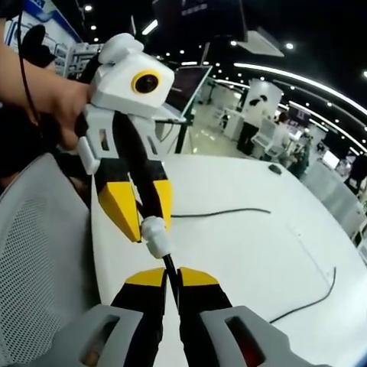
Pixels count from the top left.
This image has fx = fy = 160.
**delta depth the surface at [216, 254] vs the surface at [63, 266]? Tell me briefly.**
Measured from the camera, the surface at [216, 254] sits behind the surface at [63, 266] by 14.5cm.

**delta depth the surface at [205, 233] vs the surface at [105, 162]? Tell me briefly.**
Measured from the camera, the surface at [205, 233] sits behind the surface at [105, 162] by 24.8cm.

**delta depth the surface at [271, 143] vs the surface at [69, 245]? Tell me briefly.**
Measured from the camera, the surface at [271, 143] sits behind the surface at [69, 245] by 233.7cm.

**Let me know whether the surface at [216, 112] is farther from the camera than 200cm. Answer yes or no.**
Yes.

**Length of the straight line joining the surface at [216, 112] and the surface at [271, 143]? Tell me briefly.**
The distance separating the surface at [216, 112] and the surface at [271, 143] is roughly 259.6cm.

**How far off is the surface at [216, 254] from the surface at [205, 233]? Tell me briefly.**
The actual distance between the surface at [205, 233] and the surface at [216, 254] is close to 5.8cm.

